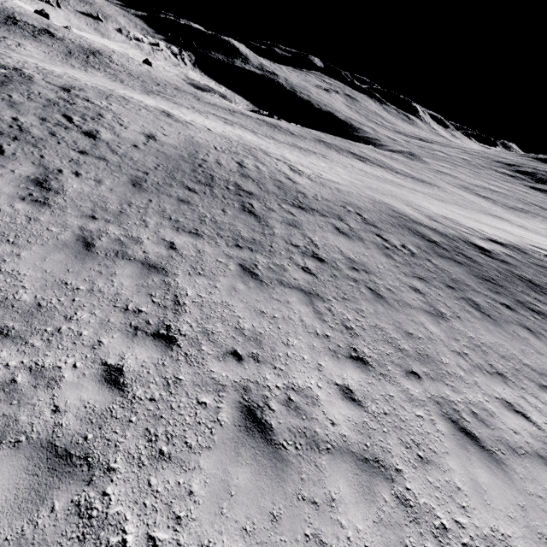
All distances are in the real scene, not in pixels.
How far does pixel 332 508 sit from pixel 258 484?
1038 millimetres

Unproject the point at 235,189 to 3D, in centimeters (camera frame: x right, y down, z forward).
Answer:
(-169, -375, 1219)

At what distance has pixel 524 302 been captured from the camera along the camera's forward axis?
441 inches

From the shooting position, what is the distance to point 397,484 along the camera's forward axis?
13.5ft

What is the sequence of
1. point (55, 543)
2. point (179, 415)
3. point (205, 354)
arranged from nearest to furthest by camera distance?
1. point (55, 543)
2. point (179, 415)
3. point (205, 354)

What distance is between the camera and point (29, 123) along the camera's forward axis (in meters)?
11.2

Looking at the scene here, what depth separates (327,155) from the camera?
41125 millimetres

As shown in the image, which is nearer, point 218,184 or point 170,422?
point 170,422

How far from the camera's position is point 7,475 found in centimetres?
304

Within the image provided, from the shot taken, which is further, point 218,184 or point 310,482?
point 218,184

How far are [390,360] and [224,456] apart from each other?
4307 mm

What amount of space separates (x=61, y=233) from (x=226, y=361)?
528cm

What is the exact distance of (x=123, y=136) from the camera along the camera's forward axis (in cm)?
1331

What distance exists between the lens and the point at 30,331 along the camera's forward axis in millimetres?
4500

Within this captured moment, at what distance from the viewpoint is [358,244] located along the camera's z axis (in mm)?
11242

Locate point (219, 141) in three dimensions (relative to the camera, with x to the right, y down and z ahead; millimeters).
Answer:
(-3739, -9098, 18844)

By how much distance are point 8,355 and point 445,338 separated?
9576 mm

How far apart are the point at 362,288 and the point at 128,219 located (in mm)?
7401

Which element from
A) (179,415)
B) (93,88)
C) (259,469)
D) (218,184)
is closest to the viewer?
(259,469)

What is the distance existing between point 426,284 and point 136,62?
7951 cm

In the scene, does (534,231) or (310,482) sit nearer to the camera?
(310,482)

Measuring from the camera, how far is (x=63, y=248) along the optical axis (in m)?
6.30

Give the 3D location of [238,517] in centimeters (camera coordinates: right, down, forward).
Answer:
(-42, 294, 329)
